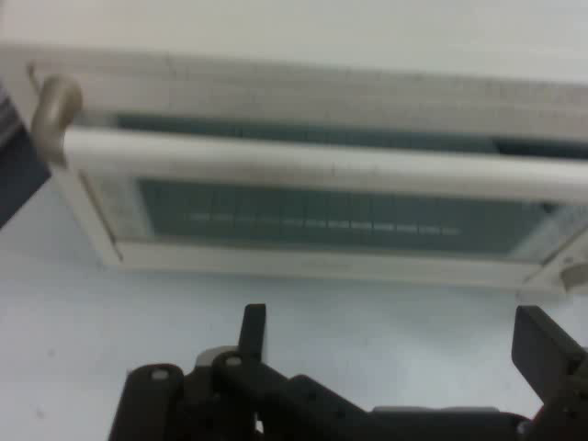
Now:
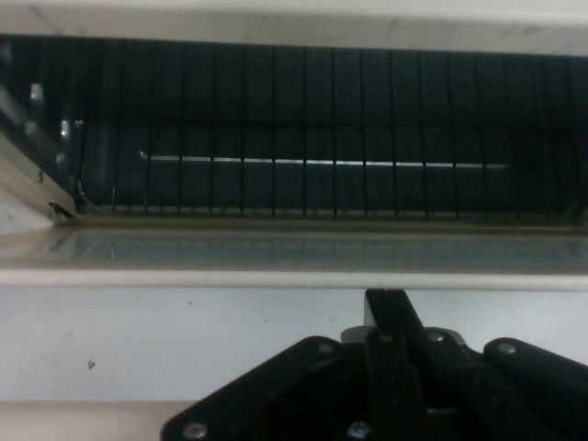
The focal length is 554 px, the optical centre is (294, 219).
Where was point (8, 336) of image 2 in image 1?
[67, 345]
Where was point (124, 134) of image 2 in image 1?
[171, 194]
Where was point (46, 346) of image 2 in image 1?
[96, 354]
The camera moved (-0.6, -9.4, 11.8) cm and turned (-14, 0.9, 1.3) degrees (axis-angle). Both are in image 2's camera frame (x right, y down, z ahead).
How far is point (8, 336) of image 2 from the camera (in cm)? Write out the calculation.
In image 1: (67, 345)
Lens distortion: small
With the camera's turn undone = (67, 345) rotated by (14, -0.9, -1.3) degrees = (64, 213)
Disparity in y = 213 - 336 = -123 px
Pixels from centre = 213 - 219 = -6 px
Depth = (focal length * move down - pixels from centre * move ahead) / disparity = (554 * (-9.4) - (-6) * 11.8) / (-123) = (-5207.6 - (-70.8)) / (-123) = -5136.8 / (-123) = 41.8 cm
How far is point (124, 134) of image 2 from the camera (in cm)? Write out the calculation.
In image 1: (171, 194)
Lens distortion: small
With the camera's turn undone = (171, 194) rotated by (14, -0.9, -1.3) degrees = (154, 57)
Disparity in y = 57 - 134 = -77 px
Pixels from centre = 57 - 219 = -162 px
Depth = (focal length * move down - pixels from centre * move ahead) / disparity = (554 * (-9.4) - (-162) * 11.8) / (-77) = (-5207.6 - (-1911.6)) / (-77) = -3296 / (-77) = 42.8 cm
